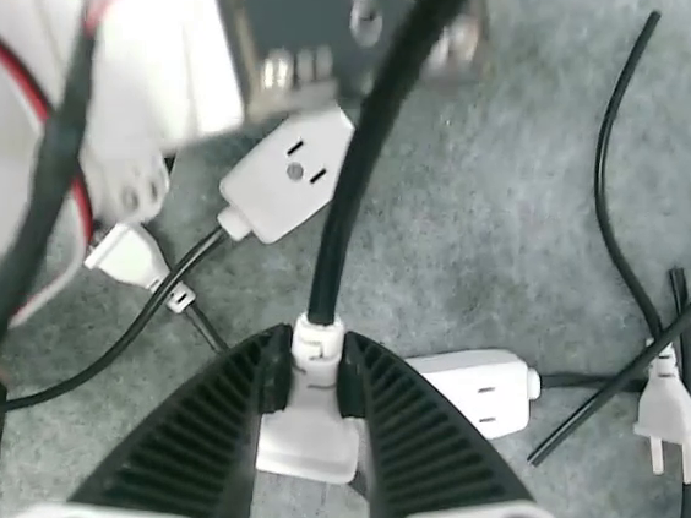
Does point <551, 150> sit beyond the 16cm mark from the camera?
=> Yes
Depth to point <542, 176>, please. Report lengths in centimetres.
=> 21cm
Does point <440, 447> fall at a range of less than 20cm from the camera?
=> Yes
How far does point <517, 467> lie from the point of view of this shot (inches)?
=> 9in
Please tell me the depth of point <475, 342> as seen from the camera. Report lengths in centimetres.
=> 22cm
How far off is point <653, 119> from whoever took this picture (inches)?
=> 8in
